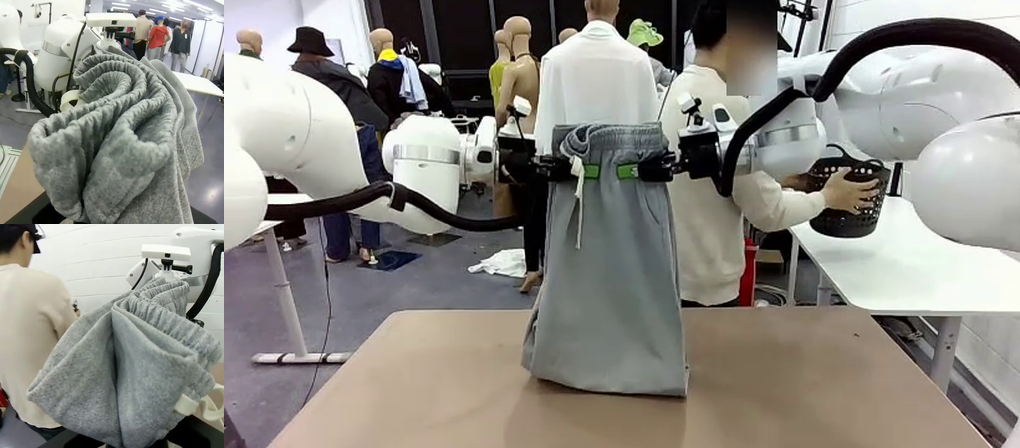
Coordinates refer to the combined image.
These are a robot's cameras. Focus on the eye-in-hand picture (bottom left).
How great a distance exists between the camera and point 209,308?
4.855ft

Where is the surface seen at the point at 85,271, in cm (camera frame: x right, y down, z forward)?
(-28.7, -68.9, 171.5)

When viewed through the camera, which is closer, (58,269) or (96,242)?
(96,242)

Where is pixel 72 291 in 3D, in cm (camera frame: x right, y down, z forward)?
(-45.0, -51.1, 184.1)

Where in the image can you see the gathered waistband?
[170, 317]

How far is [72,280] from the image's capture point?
1.792 m

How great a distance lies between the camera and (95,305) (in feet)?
6.030

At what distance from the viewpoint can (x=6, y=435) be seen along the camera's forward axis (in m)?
1.343

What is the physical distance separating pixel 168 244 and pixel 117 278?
628 millimetres

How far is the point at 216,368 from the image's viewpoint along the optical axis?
2.431ft

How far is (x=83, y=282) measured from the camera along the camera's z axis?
177.1 centimetres

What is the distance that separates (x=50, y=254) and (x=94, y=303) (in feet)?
2.623

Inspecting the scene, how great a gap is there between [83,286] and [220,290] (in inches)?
56.29

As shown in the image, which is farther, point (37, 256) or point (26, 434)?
point (37, 256)

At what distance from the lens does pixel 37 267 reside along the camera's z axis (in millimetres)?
1817

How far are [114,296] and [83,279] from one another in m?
0.387

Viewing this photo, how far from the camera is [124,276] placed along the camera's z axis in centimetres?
163.8
